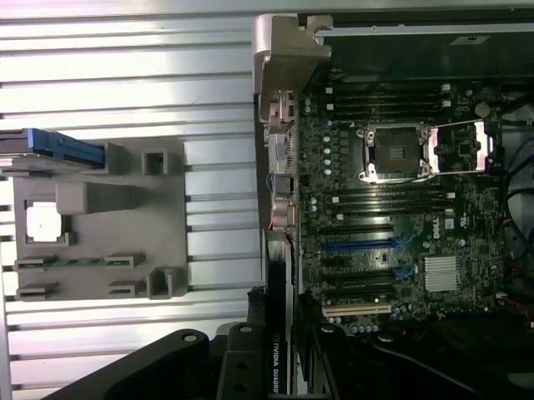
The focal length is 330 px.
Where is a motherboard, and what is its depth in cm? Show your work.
Position in the image: (399, 177)
Endpoints: (398, 84), (400, 321)
Apparent size = √((400 - 398)² + (321 - 84)²) = 237 px
True size ≈ 30.4 cm
Depth = focal length × true size / apparent size = 330 × 30.4 / 237 = 42.3 cm
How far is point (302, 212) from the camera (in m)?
0.419
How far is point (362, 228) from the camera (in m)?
0.421
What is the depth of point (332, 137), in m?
0.417
